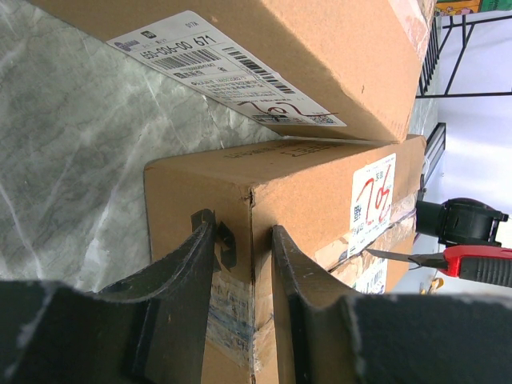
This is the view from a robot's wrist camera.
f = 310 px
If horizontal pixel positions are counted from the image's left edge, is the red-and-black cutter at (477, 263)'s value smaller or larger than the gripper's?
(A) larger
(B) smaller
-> A
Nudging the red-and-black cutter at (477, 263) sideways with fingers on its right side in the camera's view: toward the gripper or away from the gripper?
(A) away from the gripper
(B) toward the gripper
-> B
